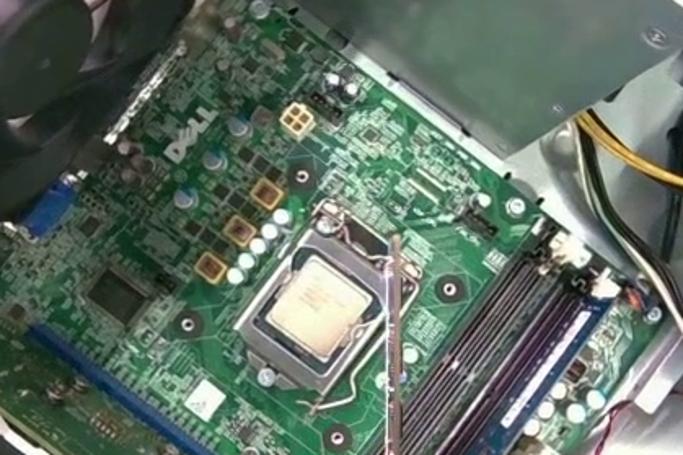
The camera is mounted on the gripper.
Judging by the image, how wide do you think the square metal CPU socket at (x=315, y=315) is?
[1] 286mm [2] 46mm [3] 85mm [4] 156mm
2
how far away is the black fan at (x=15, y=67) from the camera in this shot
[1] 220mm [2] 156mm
2
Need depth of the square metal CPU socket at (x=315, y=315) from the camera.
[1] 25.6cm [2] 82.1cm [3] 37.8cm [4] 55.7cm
1
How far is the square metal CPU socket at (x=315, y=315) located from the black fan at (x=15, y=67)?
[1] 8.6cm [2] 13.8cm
2
